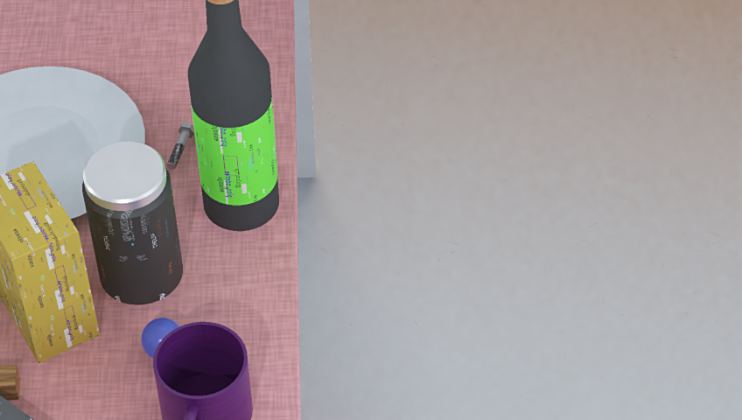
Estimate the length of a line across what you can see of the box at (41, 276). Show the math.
Actual size: about 18.2 cm
Endpoints: (19, 167), (58, 353)
Apparent size = sqrt((58 - 19)^2 + (353 - 167)^2) = 190 px
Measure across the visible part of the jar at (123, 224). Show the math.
Actual size: about 7.9 cm
Endpoints: (90, 231), (175, 214)
Apparent size = sqrt((175 - 90)^2 + (231 - 214)^2) = 87 px
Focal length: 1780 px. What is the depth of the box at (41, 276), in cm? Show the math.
Distance = focal length * actual size / apparent size = 1780 * 18.2 / 190 = 170.5 cm
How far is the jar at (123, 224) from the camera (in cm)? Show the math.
Distance = focal length * actual size / apparent size = 1780 * 7.9 / 87 = 161.6 cm
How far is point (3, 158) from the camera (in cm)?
181.4
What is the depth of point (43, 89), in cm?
186.8
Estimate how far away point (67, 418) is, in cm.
161.4
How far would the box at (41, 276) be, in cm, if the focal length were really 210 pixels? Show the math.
Distance = focal length * actual size / apparent size = 210 * 18.2 / 190 = 20.1 cm
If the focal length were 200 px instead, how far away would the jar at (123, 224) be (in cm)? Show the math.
Distance = focal length * actual size / apparent size = 200 * 7.9 / 87 = 18.2 cm
